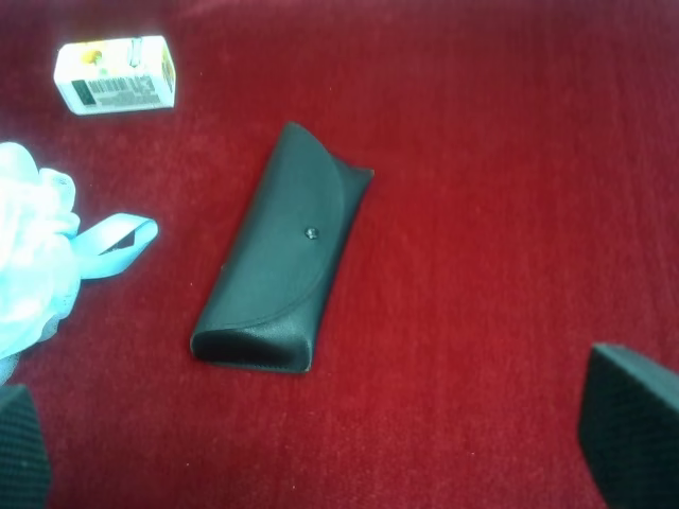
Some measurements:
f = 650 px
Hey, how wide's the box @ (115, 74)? My estimate is 52 mm.
